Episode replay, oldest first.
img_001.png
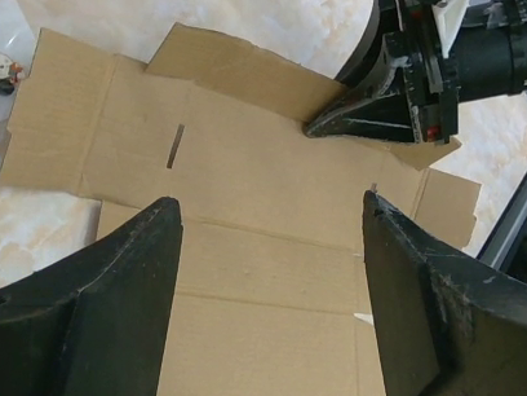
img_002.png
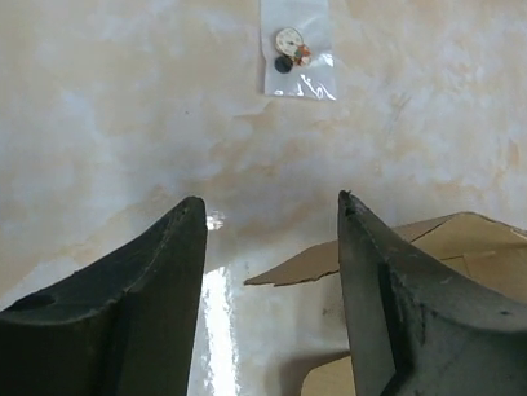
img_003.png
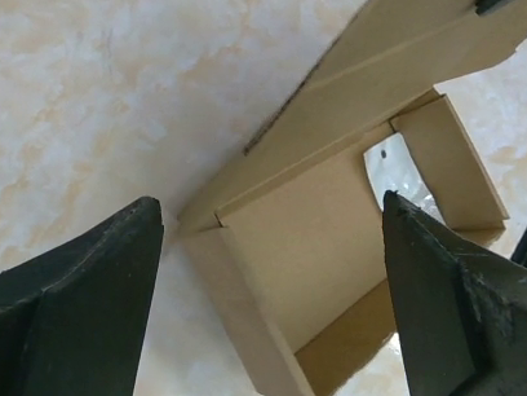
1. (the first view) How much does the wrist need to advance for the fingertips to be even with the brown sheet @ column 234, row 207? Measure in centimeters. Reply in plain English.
11.5 centimetres.
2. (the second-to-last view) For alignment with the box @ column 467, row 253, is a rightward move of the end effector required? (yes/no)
yes
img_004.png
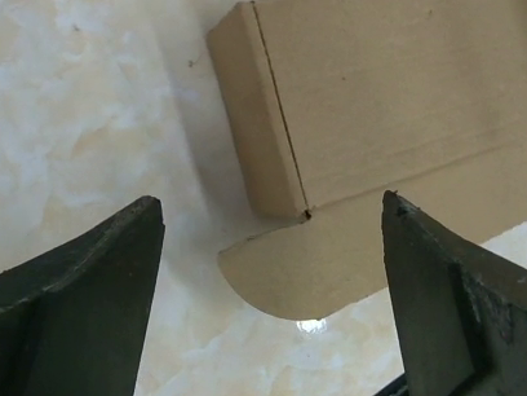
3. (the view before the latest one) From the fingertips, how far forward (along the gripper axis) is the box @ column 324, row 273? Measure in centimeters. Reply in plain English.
About 6.1 centimetres along the axis.
